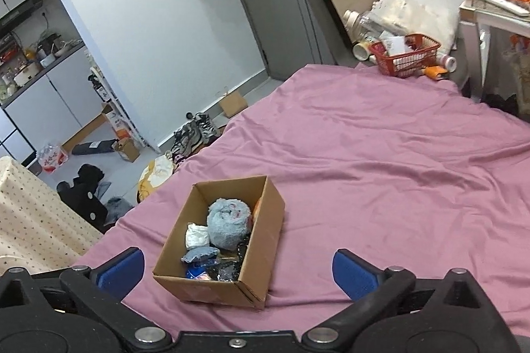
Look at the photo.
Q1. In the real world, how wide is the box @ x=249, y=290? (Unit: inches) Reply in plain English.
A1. About 6.7 inches.

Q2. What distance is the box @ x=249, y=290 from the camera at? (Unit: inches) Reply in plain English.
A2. The box @ x=249, y=290 sits about 14.2 inches away.

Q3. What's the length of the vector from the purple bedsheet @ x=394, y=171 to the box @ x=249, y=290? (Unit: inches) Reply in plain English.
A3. Close to 12.6 inches.

